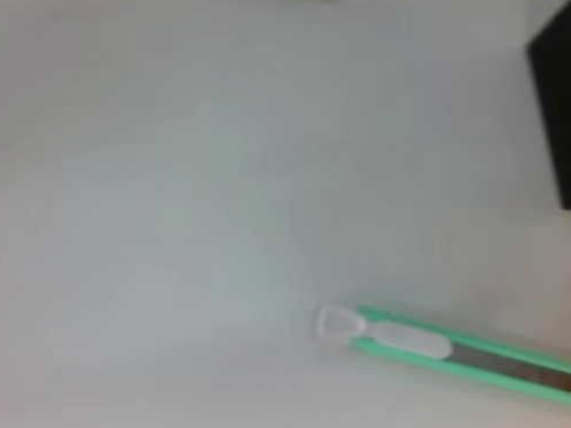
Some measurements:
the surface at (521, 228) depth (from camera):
27.5 centimetres.
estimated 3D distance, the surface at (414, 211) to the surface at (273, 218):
5.5 centimetres.
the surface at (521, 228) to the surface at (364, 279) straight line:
6.6 centimetres.
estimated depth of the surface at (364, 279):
26.8 centimetres.
